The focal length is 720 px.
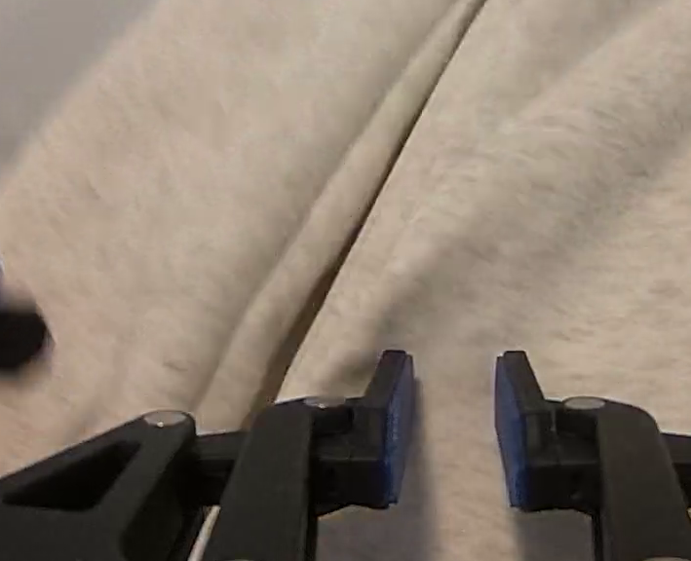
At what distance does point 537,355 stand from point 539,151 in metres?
0.05

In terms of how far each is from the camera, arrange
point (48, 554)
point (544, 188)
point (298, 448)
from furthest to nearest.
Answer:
point (544, 188), point (298, 448), point (48, 554)

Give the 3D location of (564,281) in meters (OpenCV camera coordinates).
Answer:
(0.049, 0.001, 0.159)

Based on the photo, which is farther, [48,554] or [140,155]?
[140,155]

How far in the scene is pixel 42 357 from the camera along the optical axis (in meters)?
0.18

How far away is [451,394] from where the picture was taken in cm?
14.5

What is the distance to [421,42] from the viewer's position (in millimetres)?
199

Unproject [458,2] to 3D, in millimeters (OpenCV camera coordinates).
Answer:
(33, -83, 203)

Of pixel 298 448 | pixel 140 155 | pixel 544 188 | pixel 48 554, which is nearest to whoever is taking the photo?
pixel 48 554

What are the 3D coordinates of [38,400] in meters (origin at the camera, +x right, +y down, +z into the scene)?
(-0.081, 0.032, 0.175)

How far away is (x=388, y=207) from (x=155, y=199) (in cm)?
6.7

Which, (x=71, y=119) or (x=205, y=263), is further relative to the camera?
(x=71, y=119)

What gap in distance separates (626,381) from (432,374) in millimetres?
40

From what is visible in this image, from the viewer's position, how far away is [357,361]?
148 mm

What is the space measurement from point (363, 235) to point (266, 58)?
0.234ft

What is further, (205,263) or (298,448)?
(205,263)

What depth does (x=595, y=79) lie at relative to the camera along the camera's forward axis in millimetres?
175

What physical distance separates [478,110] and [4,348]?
0.14 m

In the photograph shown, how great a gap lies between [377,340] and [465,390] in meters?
0.02

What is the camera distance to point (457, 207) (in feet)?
0.54

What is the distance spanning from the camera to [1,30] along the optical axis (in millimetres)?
310

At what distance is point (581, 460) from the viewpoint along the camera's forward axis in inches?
3.55

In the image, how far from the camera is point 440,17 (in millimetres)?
201
